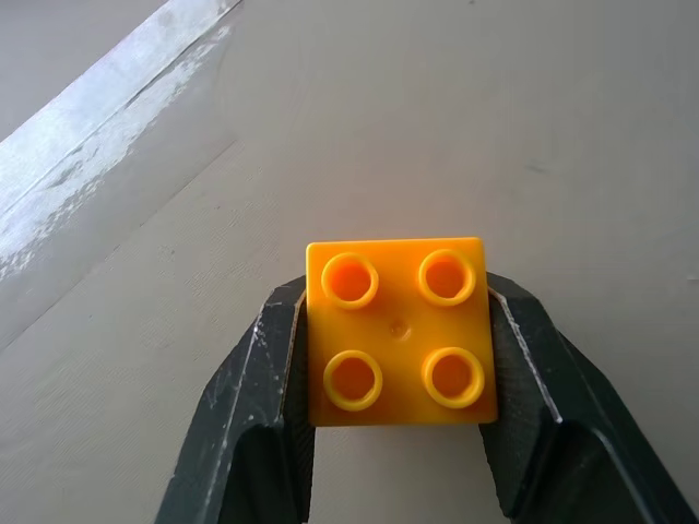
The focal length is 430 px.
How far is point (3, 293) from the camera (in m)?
0.127
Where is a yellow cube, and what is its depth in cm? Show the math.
Pixel: (401, 346)
Edges: (399, 240), (403, 424)
Apparent size = sqrt((403 - 399)**2 + (424 - 240)**2) = 184 px
Real size ~ 3.3 cm
Distance from the camera = focal length * real size / apparent size = 430 * 3.3 / 184 = 7.7 cm
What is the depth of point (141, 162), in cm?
13.6
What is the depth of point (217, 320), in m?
0.117
